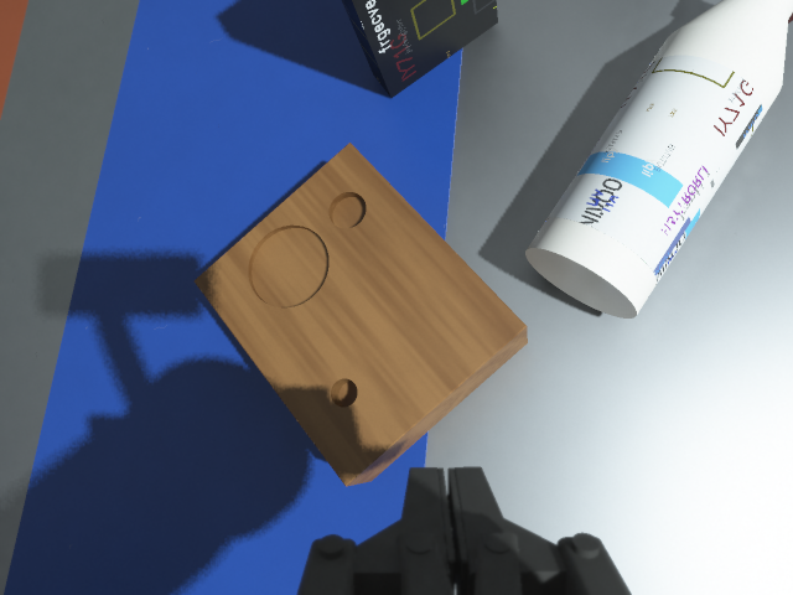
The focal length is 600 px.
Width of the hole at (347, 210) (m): 0.017
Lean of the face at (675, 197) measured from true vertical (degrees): 56
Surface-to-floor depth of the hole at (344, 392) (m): 0.011
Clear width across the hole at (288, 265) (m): 0.038
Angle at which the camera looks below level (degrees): 71
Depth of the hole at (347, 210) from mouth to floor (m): 0.005
